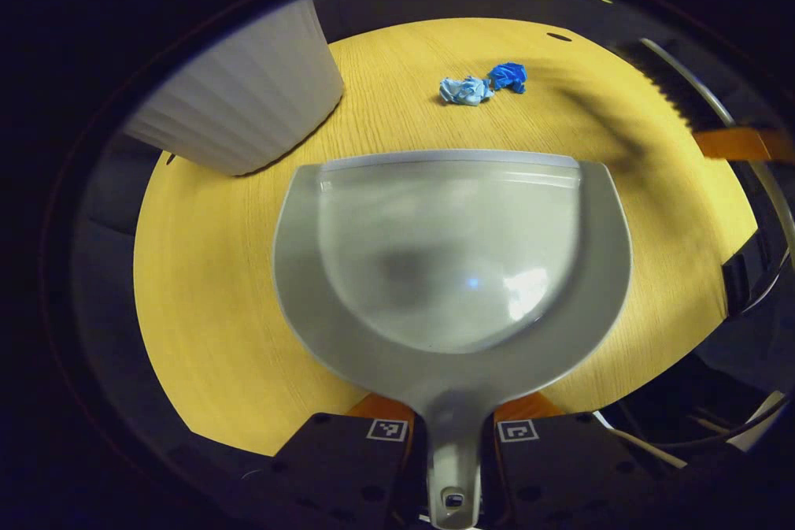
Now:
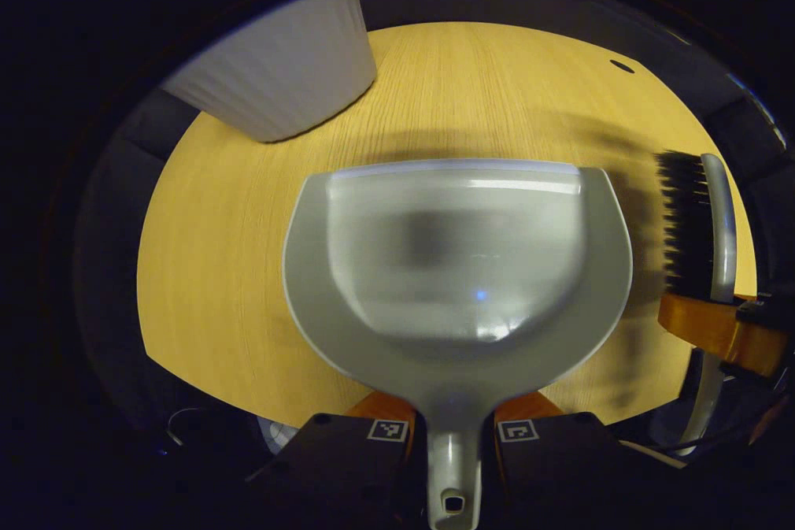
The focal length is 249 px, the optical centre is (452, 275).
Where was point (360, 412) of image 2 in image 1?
on the gripper
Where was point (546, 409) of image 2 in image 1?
on the gripper
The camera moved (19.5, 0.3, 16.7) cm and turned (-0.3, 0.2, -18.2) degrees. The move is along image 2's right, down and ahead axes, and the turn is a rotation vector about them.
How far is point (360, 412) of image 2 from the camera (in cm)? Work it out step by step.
Same point in image 1: it moves with the camera, so can't triangulate
Depth ≈ 8.8 cm
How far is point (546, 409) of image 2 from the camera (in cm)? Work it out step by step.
Same point in image 1: it moves with the camera, so can't triangulate
Depth ≈ 8.7 cm
